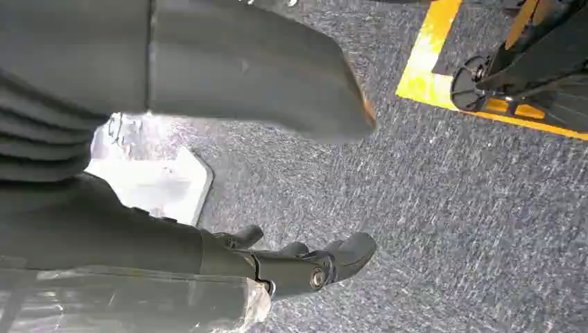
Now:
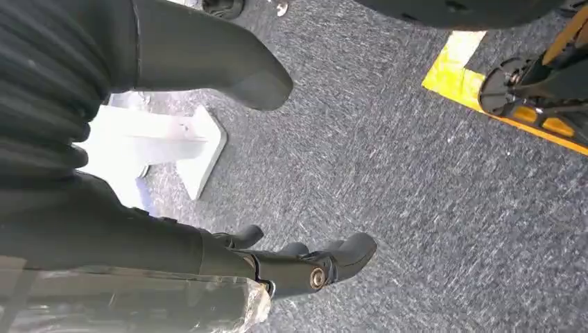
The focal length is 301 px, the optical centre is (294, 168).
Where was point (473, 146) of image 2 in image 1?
[455, 143]
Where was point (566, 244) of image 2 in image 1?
[563, 222]
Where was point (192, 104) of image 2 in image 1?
[174, 147]
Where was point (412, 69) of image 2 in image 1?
[384, 81]
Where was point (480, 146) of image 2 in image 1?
[462, 142]
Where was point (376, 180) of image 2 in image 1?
[368, 192]
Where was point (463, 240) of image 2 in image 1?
[464, 236]
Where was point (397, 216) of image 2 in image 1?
[395, 223]
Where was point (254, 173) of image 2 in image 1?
[245, 205]
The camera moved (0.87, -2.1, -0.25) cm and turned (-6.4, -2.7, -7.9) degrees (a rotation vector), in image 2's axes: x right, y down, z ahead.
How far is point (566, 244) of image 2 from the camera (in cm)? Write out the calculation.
Same point in image 1: (563, 222)
Lens distortion: small
Corrected for the turn = (563, 222) rotated by (6.4, 2.7, 7.9) degrees = (575, 228)
Disparity in y = 228 - 244 = -16 px
Pixels from centre = 228 - 168 = 60 px
Depth = (focal length * move down - pixels from centre * move ahead) / disparity = (301 * (-2.1) - 60 * (-0.25)) / (-16) = (-632.1 - (-15)) / (-16) = -617.1 / (-16) = 38.6 cm
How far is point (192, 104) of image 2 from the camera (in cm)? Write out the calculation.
Same point in image 1: (174, 147)
Lens distortion: small
Corrected for the turn = (174, 147) rotated by (6.4, 2.7, 7.9) degrees = (195, 98)
Disparity in y = 98 - 104 = -6 px, too small to triangulate
Depth by eye: about 120.8 cm
